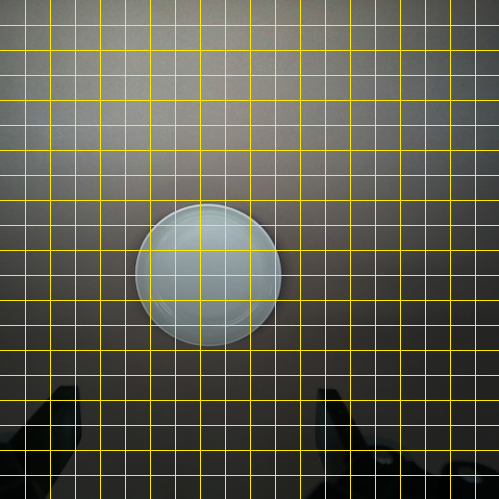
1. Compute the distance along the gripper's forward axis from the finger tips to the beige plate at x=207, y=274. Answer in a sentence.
The axial distance from the jaws to the beige plate at x=207, y=274 is 40.3 centimetres.
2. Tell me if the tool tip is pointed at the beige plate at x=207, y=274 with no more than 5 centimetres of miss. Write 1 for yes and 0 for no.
1
